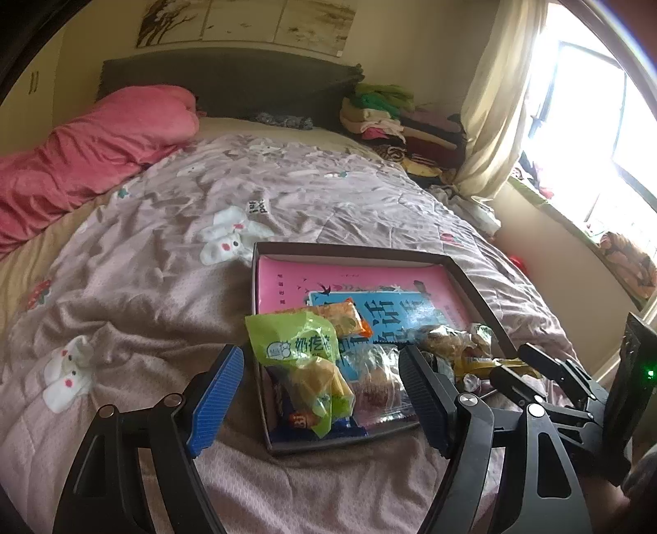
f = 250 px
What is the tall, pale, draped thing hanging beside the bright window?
A curtain
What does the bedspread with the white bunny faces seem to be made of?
Fabric
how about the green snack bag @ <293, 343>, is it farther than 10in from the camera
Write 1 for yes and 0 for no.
0
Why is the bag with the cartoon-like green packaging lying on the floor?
It isn't on the floor; the green bag is in a tray on the bed.
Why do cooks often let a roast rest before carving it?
Resting helps the meat hold on to its juices when it is cut.
